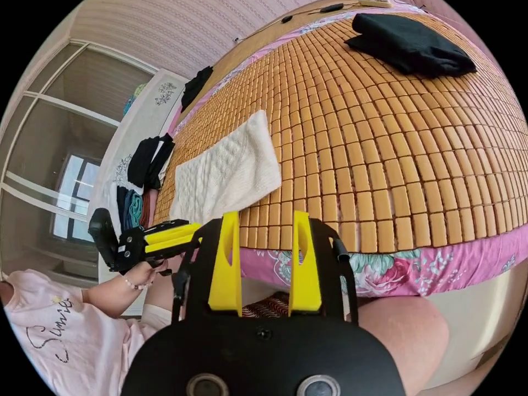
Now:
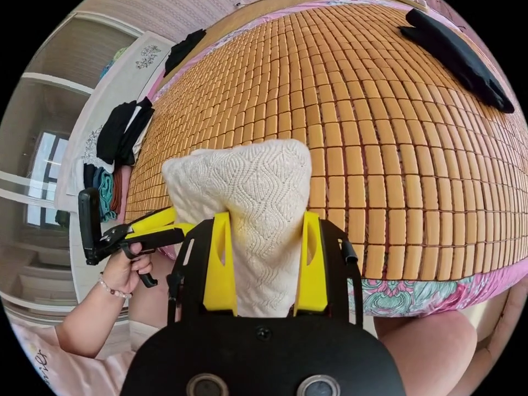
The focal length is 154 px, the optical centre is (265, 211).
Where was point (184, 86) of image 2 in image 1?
[196, 124]
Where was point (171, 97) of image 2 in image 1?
[187, 133]
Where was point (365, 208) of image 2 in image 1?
[292, 201]
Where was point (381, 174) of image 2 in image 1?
[305, 175]
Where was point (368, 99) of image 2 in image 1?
[304, 122]
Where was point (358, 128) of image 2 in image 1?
[293, 147]
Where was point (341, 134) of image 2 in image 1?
[282, 154]
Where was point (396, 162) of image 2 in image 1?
[316, 165]
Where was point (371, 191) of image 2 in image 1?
[297, 189]
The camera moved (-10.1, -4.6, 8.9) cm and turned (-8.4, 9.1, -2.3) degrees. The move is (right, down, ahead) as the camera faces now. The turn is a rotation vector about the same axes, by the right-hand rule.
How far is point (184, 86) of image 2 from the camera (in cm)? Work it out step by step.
Same point in image 1: (196, 124)
Lens distortion: too large to triangulate
Depth ≈ 45.8 cm
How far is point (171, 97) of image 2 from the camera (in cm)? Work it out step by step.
Same point in image 1: (187, 133)
Lens distortion: too large to triangulate
Depth ≈ 50.7 cm
